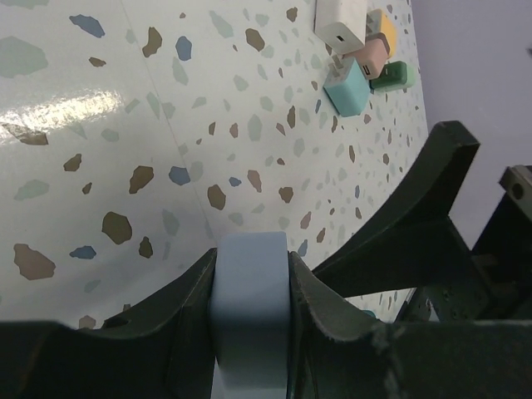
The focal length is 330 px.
So how far away from us is the teal USB plug at pixel column 346, row 86 in this picture in inches? Answer in JSON.

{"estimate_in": 12.4}

How much jaw opening does the teal USB plug at pixel column 346, row 86 require in inches? Answer in JSON.

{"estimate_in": 1.7}

